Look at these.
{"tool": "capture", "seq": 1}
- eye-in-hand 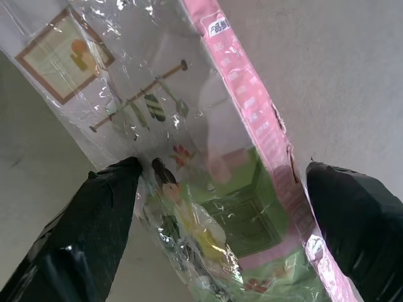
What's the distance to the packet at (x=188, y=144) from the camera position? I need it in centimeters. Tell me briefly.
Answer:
Depth: 8.1 centimeters.
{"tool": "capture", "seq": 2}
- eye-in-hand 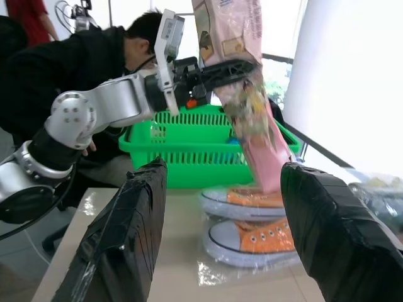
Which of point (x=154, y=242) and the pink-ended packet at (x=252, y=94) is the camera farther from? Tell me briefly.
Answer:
Probably the pink-ended packet at (x=252, y=94).
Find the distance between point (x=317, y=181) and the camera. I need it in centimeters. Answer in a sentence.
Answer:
Its depth is about 7.4 centimeters.
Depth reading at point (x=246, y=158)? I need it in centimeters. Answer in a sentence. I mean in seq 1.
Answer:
I'd say 7.5 centimeters.
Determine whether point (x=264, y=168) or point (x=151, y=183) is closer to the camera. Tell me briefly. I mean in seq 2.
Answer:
Point (x=151, y=183), by the look of it.
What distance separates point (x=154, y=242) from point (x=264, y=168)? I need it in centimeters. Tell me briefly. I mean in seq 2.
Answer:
Looks like 30.5 centimeters.
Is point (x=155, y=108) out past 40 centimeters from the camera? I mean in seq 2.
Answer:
no
